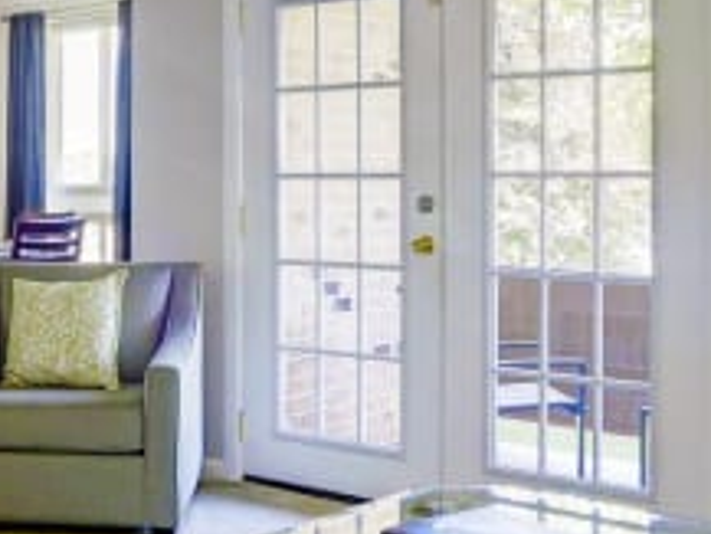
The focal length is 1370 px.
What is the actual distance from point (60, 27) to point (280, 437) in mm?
4355

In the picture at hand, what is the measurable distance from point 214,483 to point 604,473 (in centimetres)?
148

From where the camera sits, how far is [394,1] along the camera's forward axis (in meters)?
4.61

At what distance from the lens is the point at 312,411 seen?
4869mm

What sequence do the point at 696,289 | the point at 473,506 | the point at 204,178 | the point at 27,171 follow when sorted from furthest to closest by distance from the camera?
1. the point at 27,171
2. the point at 204,178
3. the point at 696,289
4. the point at 473,506

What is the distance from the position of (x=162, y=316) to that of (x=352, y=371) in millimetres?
684

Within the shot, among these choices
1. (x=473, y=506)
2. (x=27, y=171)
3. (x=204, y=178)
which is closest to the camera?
(x=473, y=506)

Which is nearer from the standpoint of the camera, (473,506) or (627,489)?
(473,506)

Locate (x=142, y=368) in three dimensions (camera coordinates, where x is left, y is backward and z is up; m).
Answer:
(0.73, -4.58, -0.34)

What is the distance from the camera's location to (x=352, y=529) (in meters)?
2.63

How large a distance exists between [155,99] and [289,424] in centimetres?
132

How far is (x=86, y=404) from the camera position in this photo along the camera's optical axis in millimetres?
4144

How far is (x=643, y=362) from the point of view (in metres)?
4.14

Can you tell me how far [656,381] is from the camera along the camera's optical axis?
4089 mm

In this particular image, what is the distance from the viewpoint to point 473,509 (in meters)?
2.79

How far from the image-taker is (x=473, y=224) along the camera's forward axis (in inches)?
174

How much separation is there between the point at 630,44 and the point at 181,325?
1.67 m

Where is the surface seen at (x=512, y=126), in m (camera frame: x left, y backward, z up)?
(-0.46, -4.36, 0.42)

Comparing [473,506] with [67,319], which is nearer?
[473,506]

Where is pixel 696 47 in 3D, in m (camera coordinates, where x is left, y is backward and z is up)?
(-0.91, -3.99, 0.59)

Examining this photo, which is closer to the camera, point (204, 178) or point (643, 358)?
point (643, 358)

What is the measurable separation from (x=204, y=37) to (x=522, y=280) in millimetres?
1530

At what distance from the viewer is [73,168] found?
845cm
